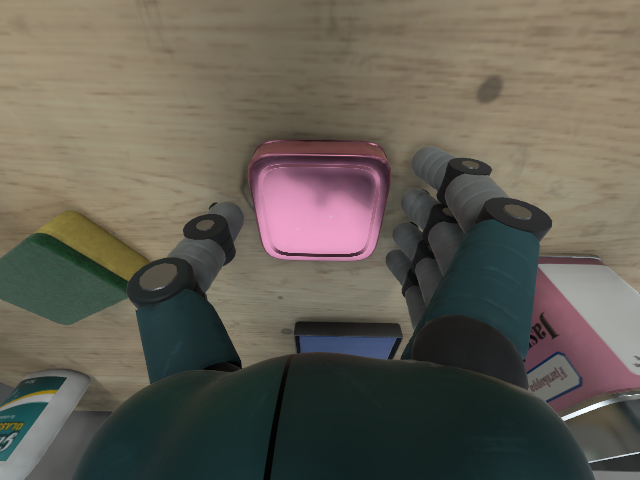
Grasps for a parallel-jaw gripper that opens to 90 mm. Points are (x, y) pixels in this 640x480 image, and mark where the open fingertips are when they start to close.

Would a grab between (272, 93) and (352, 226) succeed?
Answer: No

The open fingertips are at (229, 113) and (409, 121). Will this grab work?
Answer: No

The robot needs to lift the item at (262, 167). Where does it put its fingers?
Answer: [[247, 202], [390, 204]]

